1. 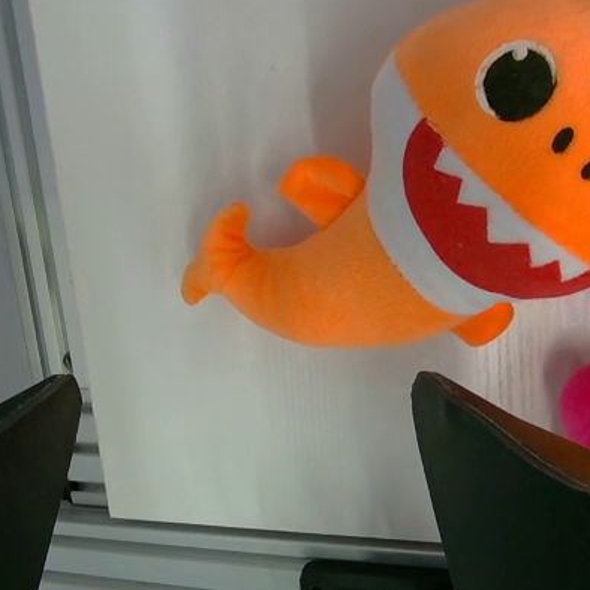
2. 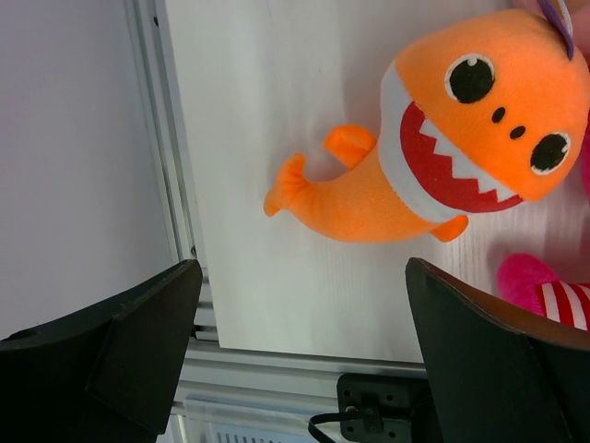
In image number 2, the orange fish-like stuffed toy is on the right.
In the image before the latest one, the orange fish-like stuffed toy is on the right.
